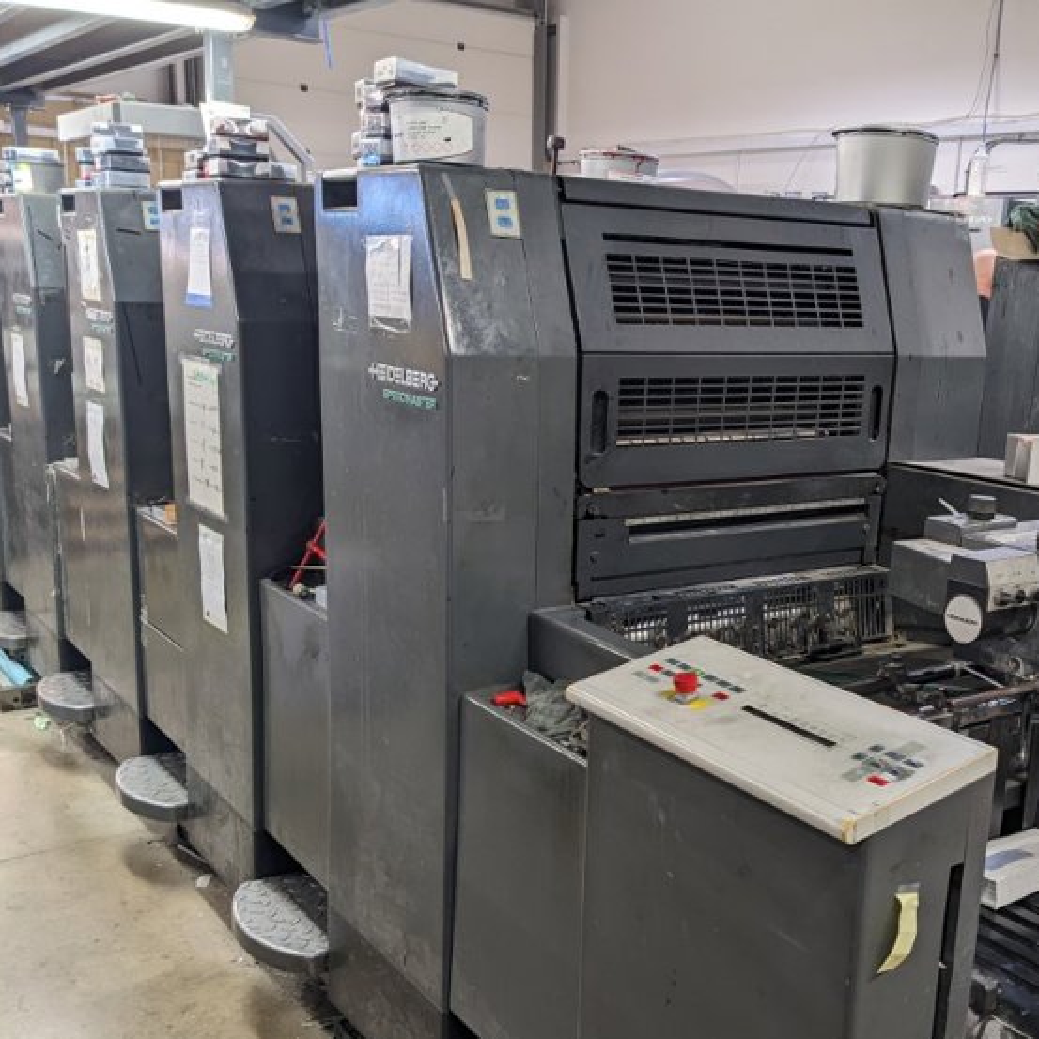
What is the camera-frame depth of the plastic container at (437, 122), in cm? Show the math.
Edges: (386, 122), (487, 122)
Real span across the view ≈ 19.9 cm
Span in pixels = 487 − 386 = 101 px
Focal length ≈ 1290 px
Depth = focal length × real span ÷ span in pixels = 1290 × 19.9 ÷ 101 = 254.2 cm
